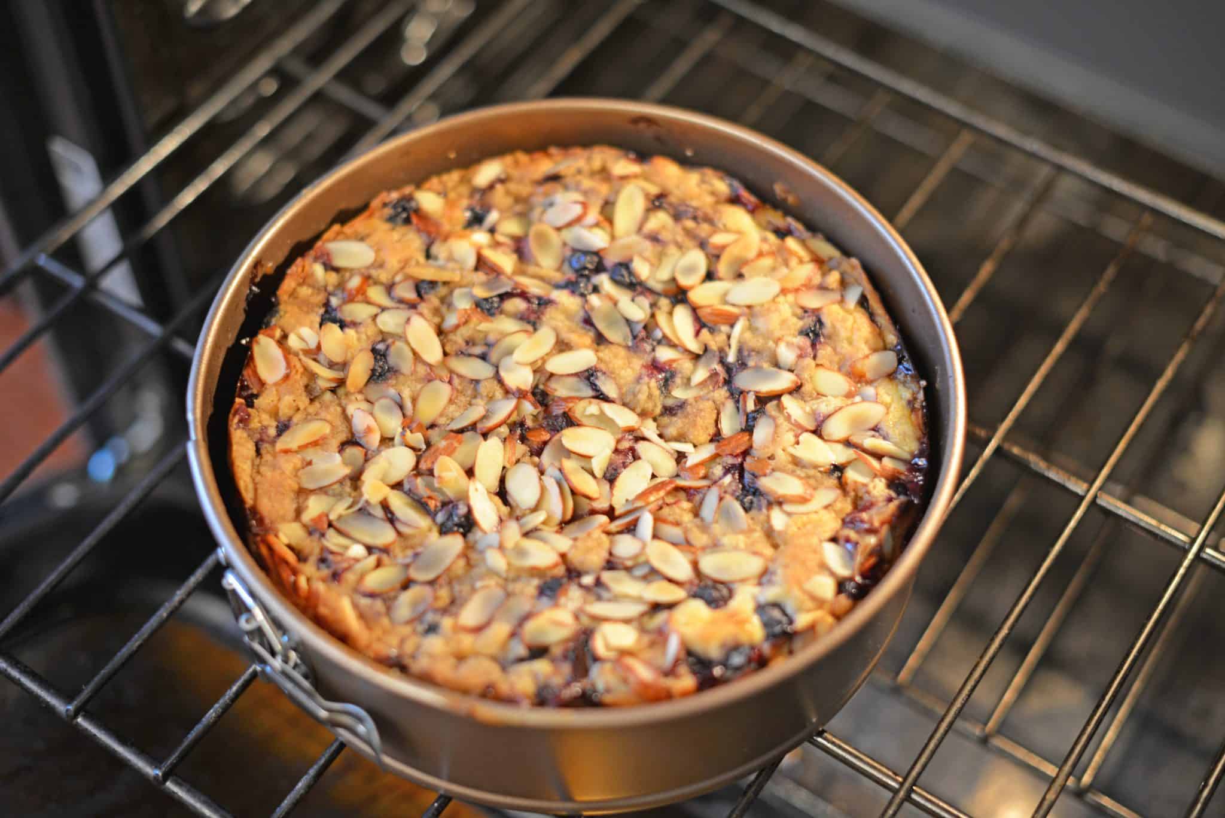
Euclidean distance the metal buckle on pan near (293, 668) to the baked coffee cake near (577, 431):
0.11 m
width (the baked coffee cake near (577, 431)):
0.21 m
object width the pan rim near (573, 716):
0.22 m
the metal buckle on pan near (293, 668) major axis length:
0.07 m
